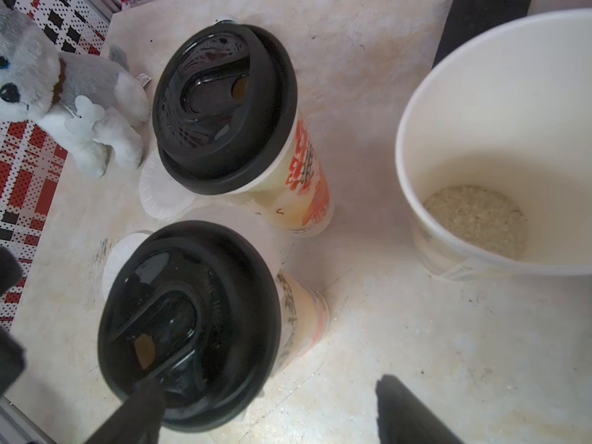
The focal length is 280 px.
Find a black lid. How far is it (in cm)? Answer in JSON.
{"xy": [188, 322], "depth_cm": 12.2}
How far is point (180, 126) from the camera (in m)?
0.152
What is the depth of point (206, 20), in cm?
45.0
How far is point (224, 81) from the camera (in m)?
0.148
